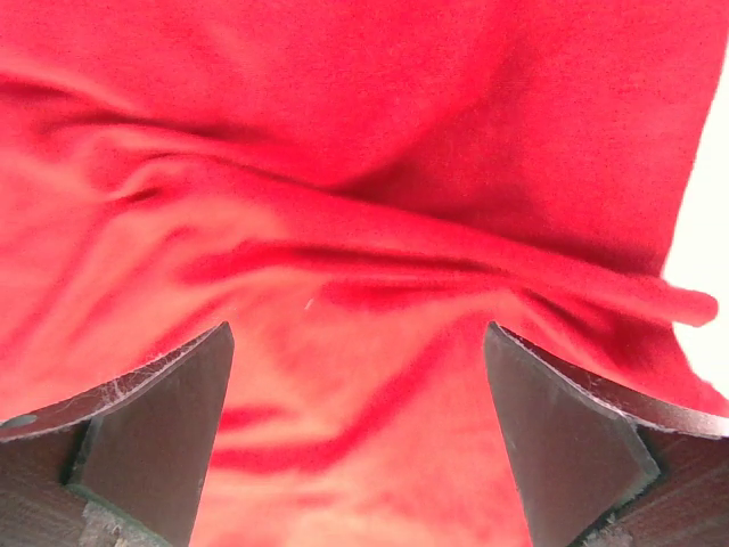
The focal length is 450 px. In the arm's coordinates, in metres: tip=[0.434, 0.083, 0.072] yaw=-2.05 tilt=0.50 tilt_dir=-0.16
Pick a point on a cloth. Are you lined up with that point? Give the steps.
Cloth: at (360, 181)
Going straight down, the gripper lands at: (378, 274)
Gap right in the picture ≈ -0.008 m
Gap up in the picture ≈ 0.041 m
Picture right, in the arm's axes = (cos(yaw), sin(yaw)) = (cos(-2.05), sin(-2.05)) = (-0.461, -0.887)
Picture up, in the arm's axes = (-sin(yaw), cos(yaw)) = (0.887, -0.461)
Move = gap right × picture right + gap up × picture up = -0.008 × (-0.461, -0.887) + 0.041 × (0.887, -0.461) = (0.040, -0.012) m
Goal = tip + move = (0.434, 0.083) + (0.040, -0.012) = (0.474, 0.071) m
Length of the move = √(0.040² + (-0.012)²) = 0.042 m
Lined up (within 0.02 m)? 0.042 ≥ 0.02, so no
